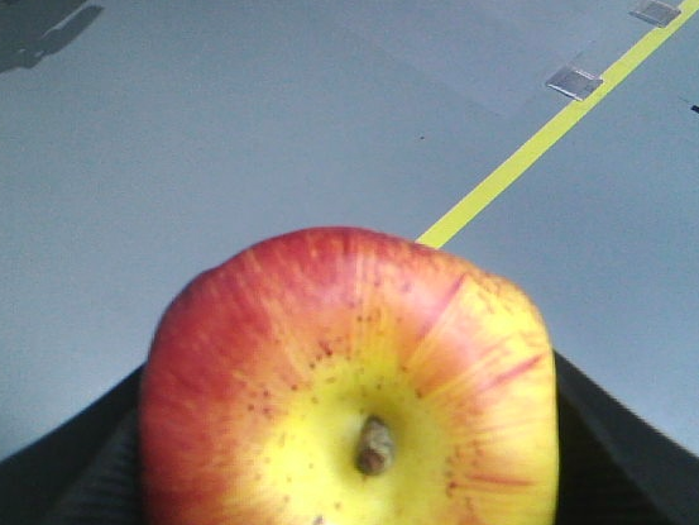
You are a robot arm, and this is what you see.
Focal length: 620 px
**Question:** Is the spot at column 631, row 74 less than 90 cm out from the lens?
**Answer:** no

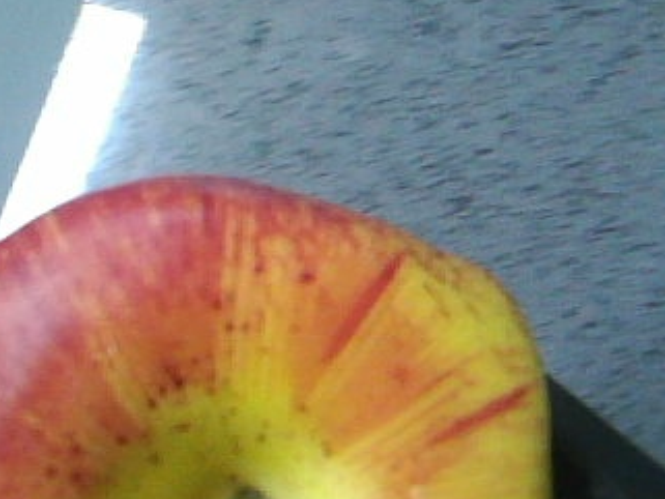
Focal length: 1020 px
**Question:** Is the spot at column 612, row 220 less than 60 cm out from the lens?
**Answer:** yes

